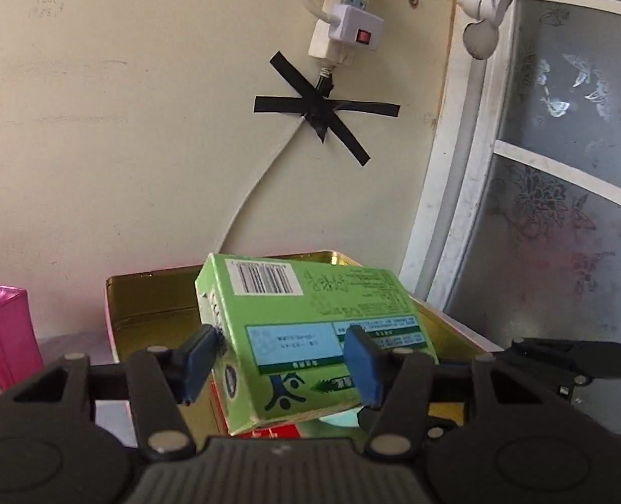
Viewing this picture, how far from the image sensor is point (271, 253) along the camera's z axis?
48.3 cm

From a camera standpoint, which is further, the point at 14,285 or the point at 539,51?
the point at 539,51

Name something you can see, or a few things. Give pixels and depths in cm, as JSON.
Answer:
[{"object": "green cardboard box", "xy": [309, 339], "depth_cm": 14.2}]

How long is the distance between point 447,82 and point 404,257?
314 mm

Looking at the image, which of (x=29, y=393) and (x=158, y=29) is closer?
(x=29, y=393)

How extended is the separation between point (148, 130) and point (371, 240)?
0.38m

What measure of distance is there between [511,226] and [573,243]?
0.11 m

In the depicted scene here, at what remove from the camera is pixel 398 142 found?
1.757 ft

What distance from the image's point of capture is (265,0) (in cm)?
33.2

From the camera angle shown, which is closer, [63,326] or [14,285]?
[14,285]

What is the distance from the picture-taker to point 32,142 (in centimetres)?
26.1

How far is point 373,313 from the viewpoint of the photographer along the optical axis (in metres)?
0.17

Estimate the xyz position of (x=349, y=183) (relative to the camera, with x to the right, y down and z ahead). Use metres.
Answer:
(0.055, -0.095, 0.512)

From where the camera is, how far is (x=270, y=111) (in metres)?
0.40

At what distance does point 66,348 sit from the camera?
32.2 cm

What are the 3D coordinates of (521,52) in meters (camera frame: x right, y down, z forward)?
(0.343, -0.311, 0.467)

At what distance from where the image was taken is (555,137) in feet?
1.50

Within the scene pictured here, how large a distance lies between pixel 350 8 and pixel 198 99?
7.13 inches
